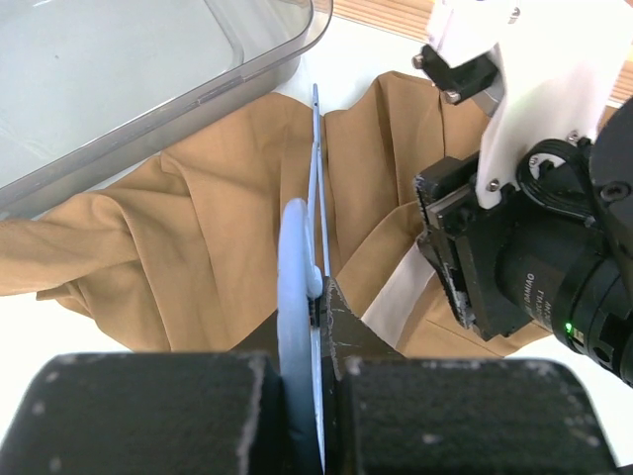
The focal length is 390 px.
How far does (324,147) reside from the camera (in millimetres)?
321

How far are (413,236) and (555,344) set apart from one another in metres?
0.165

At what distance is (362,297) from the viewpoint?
0.964ft

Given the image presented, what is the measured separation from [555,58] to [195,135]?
0.270m

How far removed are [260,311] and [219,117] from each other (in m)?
0.165

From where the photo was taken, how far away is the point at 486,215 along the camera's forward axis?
0.156 meters

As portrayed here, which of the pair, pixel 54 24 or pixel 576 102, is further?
pixel 54 24

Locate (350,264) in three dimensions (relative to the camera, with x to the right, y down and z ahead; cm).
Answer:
(2.3, 1.8, 29.6)

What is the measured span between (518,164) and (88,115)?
349 millimetres

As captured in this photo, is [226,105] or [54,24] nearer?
[226,105]

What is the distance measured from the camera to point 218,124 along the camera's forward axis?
1.065ft

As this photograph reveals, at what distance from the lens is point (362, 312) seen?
0.293 metres

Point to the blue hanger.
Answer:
(316, 168)

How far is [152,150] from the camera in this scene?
0.318 metres

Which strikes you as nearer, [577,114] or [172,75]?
[577,114]

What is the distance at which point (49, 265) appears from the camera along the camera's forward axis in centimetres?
26.1

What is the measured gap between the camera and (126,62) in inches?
13.68

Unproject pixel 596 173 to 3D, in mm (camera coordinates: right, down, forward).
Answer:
(86, -21, 119)
